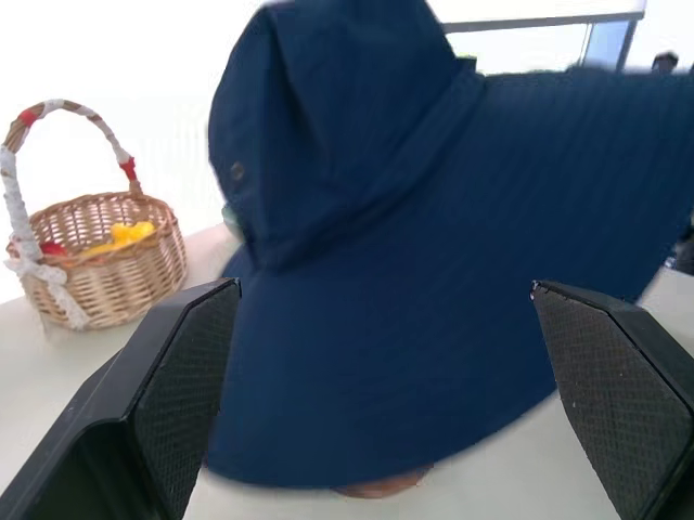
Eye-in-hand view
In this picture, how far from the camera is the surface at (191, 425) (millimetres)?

74mm from the camera.

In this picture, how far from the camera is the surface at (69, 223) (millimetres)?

588mm from the camera.

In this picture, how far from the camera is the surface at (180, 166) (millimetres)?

752mm from the camera.

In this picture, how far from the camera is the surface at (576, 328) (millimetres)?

87mm from the camera.

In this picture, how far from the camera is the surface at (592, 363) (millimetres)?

80mm from the camera.

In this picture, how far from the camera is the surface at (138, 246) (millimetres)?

497mm from the camera.

